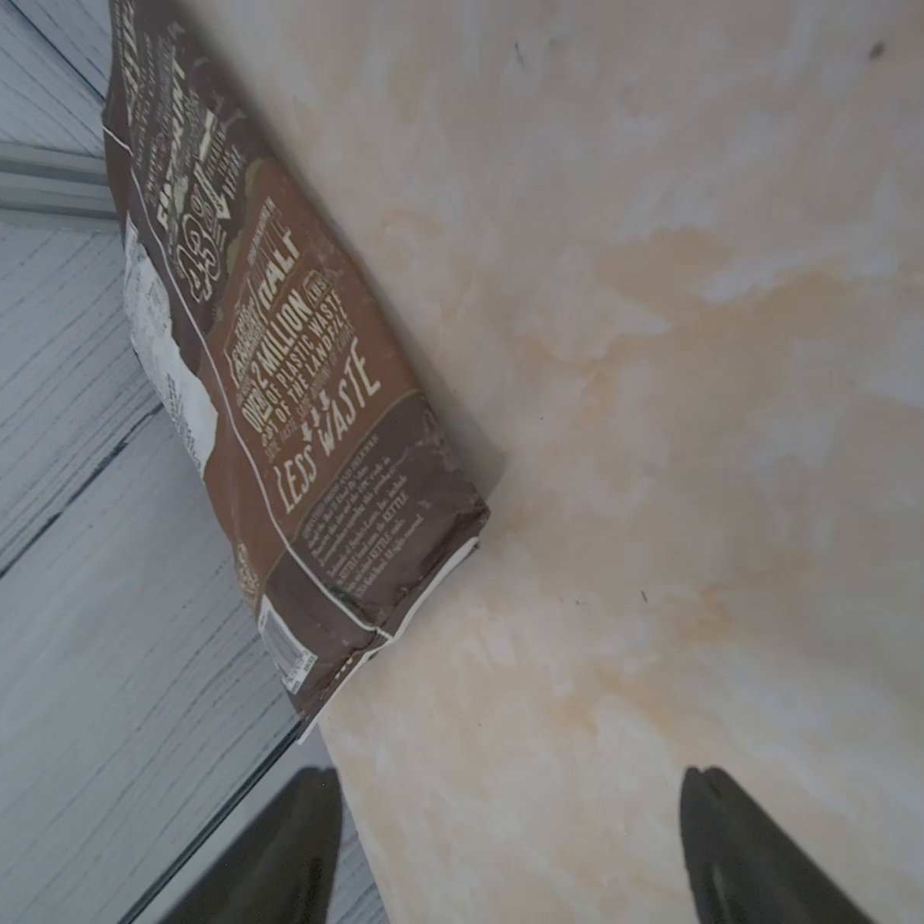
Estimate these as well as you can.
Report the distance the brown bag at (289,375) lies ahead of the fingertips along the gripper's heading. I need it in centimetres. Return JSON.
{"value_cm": 12.7}
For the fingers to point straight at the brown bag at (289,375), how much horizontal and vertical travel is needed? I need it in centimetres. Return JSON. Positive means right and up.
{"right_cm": -7.6, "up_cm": 3.5}
